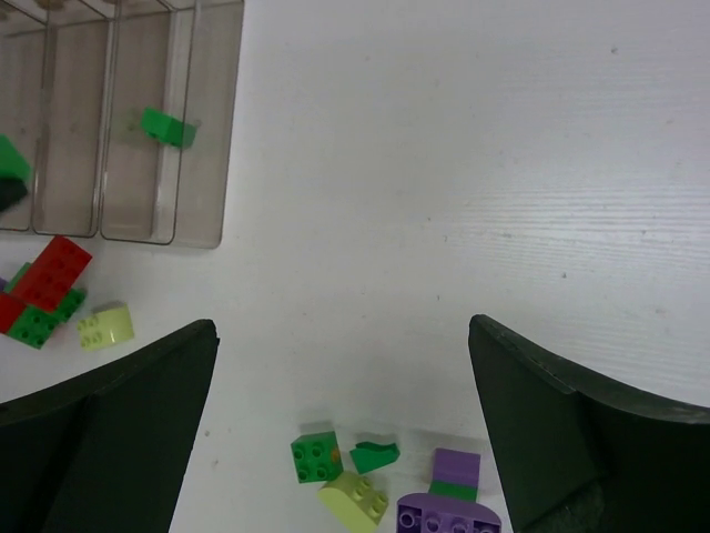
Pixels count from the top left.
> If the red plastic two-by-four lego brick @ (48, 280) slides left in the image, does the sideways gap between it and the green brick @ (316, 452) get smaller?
no
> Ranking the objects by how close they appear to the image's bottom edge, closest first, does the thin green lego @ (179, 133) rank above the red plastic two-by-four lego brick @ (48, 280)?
no
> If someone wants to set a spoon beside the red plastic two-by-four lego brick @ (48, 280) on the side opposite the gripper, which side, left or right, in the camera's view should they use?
left
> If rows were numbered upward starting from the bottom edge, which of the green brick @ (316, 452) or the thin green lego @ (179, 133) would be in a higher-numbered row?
the thin green lego
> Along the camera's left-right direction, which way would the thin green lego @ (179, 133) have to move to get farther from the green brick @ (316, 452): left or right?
left
